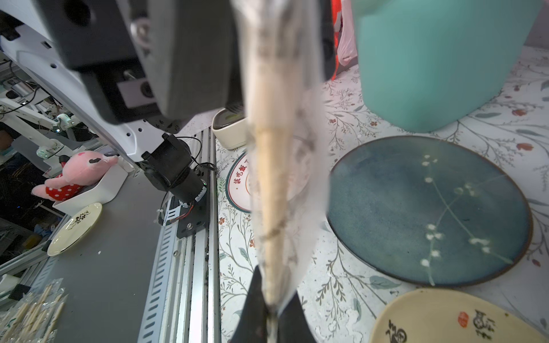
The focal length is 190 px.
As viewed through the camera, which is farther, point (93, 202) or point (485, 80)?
point (93, 202)

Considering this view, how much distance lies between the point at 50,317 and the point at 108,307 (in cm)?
14.5

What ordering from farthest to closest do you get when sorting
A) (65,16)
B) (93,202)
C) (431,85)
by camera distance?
1. (93,202)
2. (431,85)
3. (65,16)

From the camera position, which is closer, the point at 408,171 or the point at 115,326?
the point at 408,171

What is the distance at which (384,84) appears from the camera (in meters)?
0.34

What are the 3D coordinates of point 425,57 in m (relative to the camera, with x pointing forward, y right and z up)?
(0.261, 0.210, 0.140)

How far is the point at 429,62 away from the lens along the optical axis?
0.26m

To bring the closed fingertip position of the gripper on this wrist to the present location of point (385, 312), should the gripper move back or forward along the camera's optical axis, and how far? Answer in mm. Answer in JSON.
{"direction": "forward", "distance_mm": 99}

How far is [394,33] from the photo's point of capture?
0.27 meters

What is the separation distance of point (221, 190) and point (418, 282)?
1.216ft

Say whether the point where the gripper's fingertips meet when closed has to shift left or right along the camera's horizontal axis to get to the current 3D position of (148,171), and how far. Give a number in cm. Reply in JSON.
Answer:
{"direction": "left", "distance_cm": 22.6}

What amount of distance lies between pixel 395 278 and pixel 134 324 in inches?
15.21

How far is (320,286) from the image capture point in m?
0.25

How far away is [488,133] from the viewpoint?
0.30m

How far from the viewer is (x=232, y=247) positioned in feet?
1.09

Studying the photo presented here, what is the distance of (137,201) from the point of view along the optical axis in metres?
0.55

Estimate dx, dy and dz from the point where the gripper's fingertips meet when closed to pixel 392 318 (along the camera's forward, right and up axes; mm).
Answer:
(98, 120, -91)

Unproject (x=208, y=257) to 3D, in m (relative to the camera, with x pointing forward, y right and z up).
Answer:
(0.339, -0.112, -0.147)

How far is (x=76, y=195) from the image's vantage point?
1.957 feet

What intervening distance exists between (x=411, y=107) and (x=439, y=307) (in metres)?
0.27

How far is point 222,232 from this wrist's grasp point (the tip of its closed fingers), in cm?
29.0

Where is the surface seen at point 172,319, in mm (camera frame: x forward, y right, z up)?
(289, -151, -214)

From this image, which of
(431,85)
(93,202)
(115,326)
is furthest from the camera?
(93,202)

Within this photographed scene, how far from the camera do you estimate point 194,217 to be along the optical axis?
404mm

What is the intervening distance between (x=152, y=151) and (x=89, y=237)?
0.38 meters

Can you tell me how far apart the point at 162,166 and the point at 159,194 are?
8.65 inches
